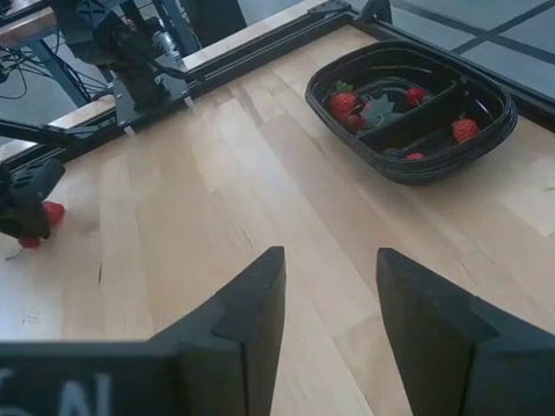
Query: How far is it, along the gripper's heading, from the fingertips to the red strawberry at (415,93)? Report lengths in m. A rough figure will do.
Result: 0.36 m
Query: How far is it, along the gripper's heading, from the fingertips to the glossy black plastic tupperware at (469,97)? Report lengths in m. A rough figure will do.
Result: 0.32 m
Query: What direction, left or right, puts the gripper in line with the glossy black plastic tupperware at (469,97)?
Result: right
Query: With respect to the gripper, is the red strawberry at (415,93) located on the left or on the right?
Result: right
